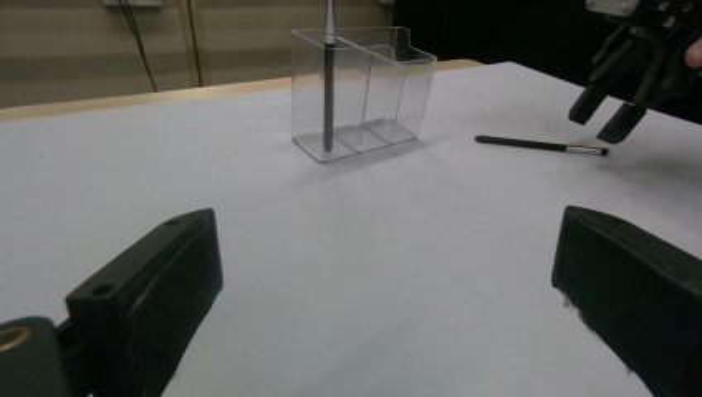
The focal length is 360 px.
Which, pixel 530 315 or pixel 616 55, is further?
pixel 616 55

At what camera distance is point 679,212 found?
12.55 inches

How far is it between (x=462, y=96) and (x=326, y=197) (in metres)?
0.33

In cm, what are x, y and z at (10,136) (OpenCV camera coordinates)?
(-29.8, -5.4, 31.2)

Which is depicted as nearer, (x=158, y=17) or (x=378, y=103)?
(x=378, y=103)

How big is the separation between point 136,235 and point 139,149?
0.12 meters

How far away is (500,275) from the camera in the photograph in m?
0.23

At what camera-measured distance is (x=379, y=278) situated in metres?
0.22

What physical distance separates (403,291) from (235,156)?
0.20 meters

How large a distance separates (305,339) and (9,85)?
1427 millimetres

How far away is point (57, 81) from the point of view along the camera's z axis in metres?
1.15

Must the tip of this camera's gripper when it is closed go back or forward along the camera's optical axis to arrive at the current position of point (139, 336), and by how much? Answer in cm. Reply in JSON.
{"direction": "back", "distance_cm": 5.3}

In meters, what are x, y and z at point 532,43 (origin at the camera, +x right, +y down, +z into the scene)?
(0.608, -0.521, 1.199)

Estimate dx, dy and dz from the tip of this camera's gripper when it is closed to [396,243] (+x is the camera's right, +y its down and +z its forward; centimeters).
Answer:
(2.2, 2.4, 13.6)

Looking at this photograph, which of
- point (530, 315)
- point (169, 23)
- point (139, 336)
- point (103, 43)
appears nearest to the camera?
point (139, 336)

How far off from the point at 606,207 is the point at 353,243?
23.6 cm

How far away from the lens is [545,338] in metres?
0.20

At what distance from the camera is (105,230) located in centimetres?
23.2

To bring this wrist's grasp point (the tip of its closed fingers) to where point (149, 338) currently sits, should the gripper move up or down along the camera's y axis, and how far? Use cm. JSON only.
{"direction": "down", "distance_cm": 1.7}

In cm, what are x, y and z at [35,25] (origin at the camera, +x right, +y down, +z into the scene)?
(-93.5, -51.2, 105.7)

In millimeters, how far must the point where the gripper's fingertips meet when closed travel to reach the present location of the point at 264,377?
106

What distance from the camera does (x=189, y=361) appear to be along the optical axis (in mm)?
169

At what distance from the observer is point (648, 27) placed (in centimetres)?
32.5

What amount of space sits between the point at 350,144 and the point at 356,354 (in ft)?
0.65

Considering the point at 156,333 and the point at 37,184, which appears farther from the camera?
the point at 37,184

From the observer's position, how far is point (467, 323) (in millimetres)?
202

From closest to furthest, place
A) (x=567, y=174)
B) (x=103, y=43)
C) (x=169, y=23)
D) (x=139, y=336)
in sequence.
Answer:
1. (x=139, y=336)
2. (x=567, y=174)
3. (x=103, y=43)
4. (x=169, y=23)
